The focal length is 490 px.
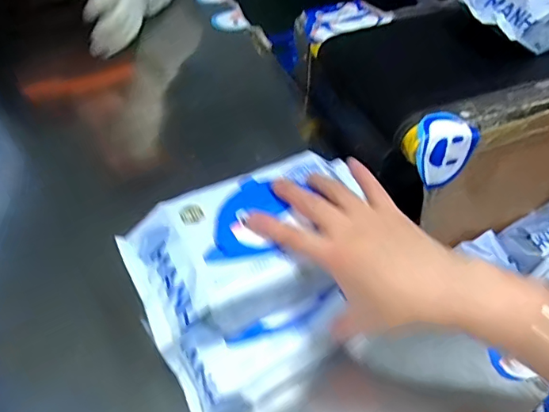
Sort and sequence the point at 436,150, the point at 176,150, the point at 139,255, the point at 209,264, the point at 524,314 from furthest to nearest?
the point at 176,150, the point at 436,150, the point at 139,255, the point at 209,264, the point at 524,314

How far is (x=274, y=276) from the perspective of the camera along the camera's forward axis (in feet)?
1.216

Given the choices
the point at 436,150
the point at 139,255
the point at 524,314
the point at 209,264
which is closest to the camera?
the point at 524,314

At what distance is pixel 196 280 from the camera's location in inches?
14.34

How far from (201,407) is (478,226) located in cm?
52.9

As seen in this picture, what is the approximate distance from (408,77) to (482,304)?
43.2 cm

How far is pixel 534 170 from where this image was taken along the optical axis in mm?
762

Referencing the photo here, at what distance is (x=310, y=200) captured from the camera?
1.256ft

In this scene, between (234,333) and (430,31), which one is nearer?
(234,333)

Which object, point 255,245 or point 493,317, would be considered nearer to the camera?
point 493,317

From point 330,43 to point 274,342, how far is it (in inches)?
17.83

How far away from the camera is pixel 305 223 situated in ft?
1.267

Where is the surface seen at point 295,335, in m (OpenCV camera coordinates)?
(0.018, 0.111, 0.422)

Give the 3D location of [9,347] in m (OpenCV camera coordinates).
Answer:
(-0.437, 0.233, 0.810)

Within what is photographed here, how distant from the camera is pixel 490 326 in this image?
0.329 metres

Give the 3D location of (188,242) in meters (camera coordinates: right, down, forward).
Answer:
(-0.067, 0.029, 0.385)

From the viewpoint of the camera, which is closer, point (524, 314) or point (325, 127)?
point (524, 314)

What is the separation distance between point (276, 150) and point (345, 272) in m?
0.342

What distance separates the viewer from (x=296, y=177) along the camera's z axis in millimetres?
435

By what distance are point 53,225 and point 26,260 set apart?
0.080 m

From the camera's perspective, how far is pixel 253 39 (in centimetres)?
88.4

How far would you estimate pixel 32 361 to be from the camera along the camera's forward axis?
826mm

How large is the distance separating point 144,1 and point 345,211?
23.54 inches
